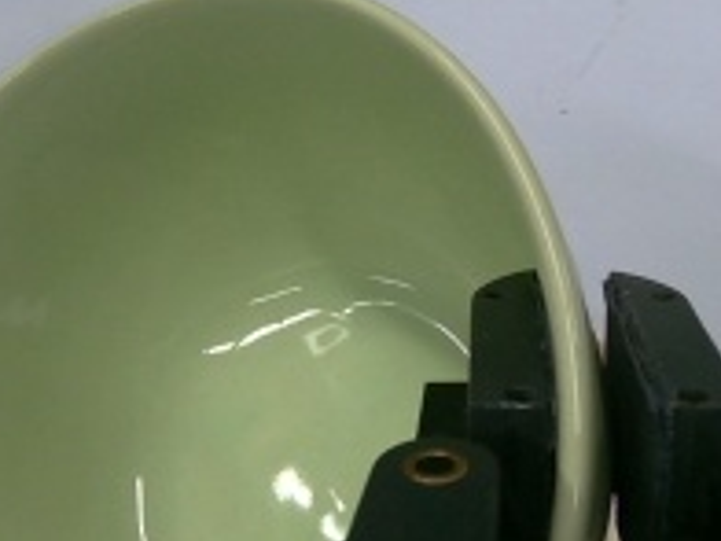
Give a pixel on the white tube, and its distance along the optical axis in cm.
No white tube in view, so I can't say.
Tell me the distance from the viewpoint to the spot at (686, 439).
Around 6.9 cm.
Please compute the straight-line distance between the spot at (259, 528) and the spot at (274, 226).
Around 5.1 cm.
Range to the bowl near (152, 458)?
Around 13.9 cm.
